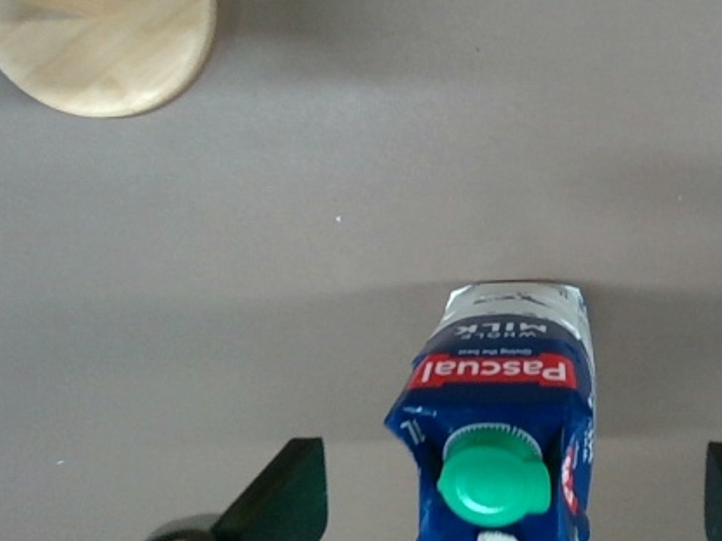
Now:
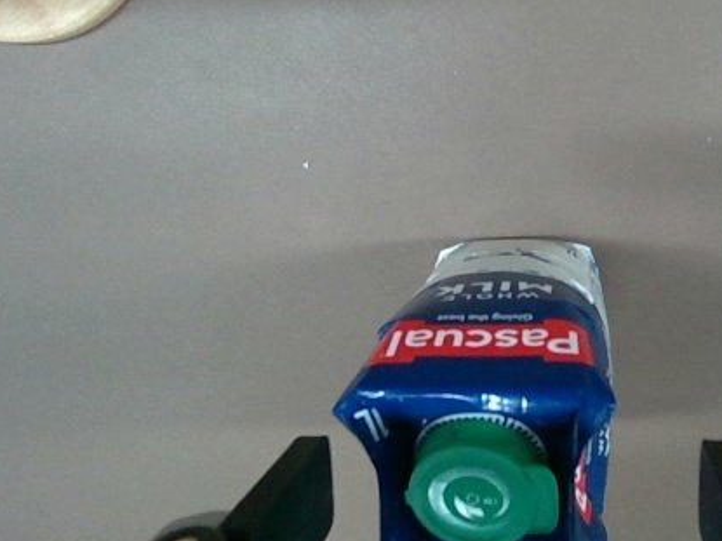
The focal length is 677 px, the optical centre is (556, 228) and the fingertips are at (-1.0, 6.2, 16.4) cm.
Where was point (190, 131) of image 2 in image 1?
[241, 190]
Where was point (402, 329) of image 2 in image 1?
[432, 361]
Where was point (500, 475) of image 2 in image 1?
[506, 470]
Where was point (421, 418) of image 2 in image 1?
[449, 427]
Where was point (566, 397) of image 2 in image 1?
[556, 412]
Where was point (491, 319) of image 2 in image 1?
[499, 353]
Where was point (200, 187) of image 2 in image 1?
[248, 237]
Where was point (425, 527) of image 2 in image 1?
[451, 509]
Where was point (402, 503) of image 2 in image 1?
[435, 490]
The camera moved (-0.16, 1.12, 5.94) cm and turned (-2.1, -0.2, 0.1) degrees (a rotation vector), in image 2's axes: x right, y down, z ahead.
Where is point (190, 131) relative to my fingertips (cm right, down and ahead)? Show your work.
Match in image 1: (241, 190)
Lens distortion: small
Corrected for the turn = (241, 190) rotated by (2.1, 0.2, -0.1) degrees = (243, 166)
Parallax in x = 243 − 190 = 53 px
Pixels from centre = 243 − 556 = -313 px
Depth = (focal length × move right − pixels from centre × move ahead) / parallax = (677 × (-0.16) − (-313) × 5.94) / 53 = (-108.32 − (-1859.22)) / 53 = 1750.9 / 53 = 33.0 cm
Right of the camera ≈ -18.0 cm
Down from the camera ≈ -4.8 cm
Offset = (right, down, depth) − fingertips = (-18.0, -4.8, 33.0) − (-1.0, 6.2, 16.4) = (-17.0, -11.0, 16.6) cm
Between the fingers? no
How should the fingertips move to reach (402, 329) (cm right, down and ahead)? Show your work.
Match in image 1: (432, 361)
Lens distortion: small
Corrected for the turn = (432, 361) rotated by (2.1, 0.2, -0.1) degrees = (435, 336)
Parallax in x = 435 − 402 = 33 px
Pixels from centre = 435 − 556 = -121 px
Depth = (focal length × move right − pixels from centre × move ahead) / parallax = (677 × (-0.16) − (-121) × 5.94) / 33 = (-108.32 − (-718.74)) / 33 = 610.42 / 33 = 18.5 cm
Right of the camera = (x − centre x) × depth / focal length = (402 − 556) × 18.5 / 677 = -4.2 cm
Down from the camera = (y − centre y) × depth / focal length = (329 − 228) × 18.5 / 677 = 2.8 cm
Offset = (right, down, depth) − fingertips = (-4.2, 2.8, 18.5) − (-1.0, 6.2, 16.4) = (-3.2, -3.4, 2.1) cm
Between the fingers? no
